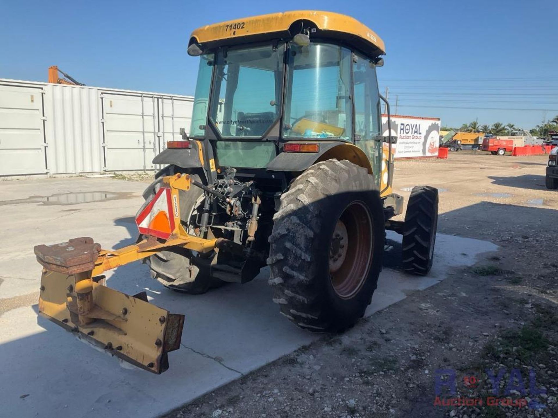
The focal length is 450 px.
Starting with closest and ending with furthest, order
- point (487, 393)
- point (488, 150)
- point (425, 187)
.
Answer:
point (487, 393) → point (425, 187) → point (488, 150)

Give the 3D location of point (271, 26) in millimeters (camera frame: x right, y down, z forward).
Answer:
(-64, -1586, 3877)

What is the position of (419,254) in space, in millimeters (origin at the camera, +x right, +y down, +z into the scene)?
(1729, 558, 5473)

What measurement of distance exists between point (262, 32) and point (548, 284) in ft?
14.4

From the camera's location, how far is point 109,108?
1617 cm

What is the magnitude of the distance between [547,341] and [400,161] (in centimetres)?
2451

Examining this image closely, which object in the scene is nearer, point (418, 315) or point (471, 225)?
point (418, 315)

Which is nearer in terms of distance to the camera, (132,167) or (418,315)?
(418,315)

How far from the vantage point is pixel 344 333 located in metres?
3.95

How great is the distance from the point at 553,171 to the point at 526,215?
6.23 metres

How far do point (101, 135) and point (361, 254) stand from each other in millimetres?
14229

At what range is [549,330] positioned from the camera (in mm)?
4031

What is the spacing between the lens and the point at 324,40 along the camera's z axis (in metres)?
3.99

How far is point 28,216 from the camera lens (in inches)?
347

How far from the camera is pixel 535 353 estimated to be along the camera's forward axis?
3.59 m

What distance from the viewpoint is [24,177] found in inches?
580

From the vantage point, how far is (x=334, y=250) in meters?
4.00

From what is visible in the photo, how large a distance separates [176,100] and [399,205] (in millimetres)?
13728

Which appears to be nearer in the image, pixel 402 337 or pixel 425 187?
pixel 402 337

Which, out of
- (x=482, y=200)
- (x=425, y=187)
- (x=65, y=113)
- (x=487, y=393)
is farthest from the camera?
(x=65, y=113)

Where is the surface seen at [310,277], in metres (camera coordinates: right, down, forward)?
(0.23, 0.51, 3.30)

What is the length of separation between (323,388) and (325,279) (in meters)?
0.79

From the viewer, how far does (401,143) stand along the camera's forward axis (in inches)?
1061
